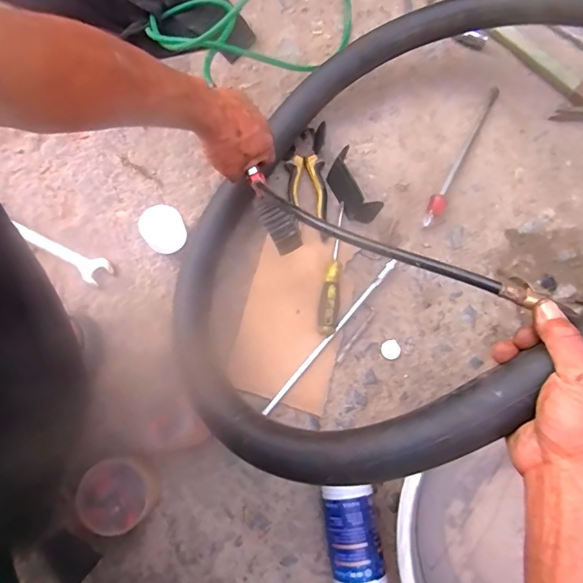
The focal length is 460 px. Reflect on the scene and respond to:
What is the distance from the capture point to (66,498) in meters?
0.591

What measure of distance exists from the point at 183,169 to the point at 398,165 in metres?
0.334

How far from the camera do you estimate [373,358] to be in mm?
643

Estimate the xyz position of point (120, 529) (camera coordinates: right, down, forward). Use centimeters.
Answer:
(-21.7, 30.2, 58.7)

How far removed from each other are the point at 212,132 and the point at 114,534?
0.507 metres

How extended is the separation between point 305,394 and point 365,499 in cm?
14.6

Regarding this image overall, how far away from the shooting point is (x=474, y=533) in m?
0.574

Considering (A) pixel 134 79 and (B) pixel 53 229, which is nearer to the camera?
(A) pixel 134 79

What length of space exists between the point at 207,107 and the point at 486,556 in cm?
61.9

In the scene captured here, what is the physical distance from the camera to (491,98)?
0.747 meters

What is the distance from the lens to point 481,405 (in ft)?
1.177

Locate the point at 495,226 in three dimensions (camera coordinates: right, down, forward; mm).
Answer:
(301, -96, 682)

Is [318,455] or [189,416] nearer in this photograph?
[318,455]

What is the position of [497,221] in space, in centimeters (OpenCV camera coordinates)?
(30.4, -10.3, 68.3)

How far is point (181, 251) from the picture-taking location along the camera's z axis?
67.6 centimetres

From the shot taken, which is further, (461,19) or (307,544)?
(461,19)

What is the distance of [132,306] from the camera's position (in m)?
0.663

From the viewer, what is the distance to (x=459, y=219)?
2.248ft

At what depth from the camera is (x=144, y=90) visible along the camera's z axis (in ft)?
1.305

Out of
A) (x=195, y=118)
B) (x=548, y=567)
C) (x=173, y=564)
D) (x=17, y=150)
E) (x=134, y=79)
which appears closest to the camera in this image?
(x=548, y=567)

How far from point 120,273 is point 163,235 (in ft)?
0.272

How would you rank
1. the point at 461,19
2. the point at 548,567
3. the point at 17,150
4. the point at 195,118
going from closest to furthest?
1. the point at 548,567
2. the point at 195,118
3. the point at 461,19
4. the point at 17,150

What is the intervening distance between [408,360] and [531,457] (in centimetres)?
31.8
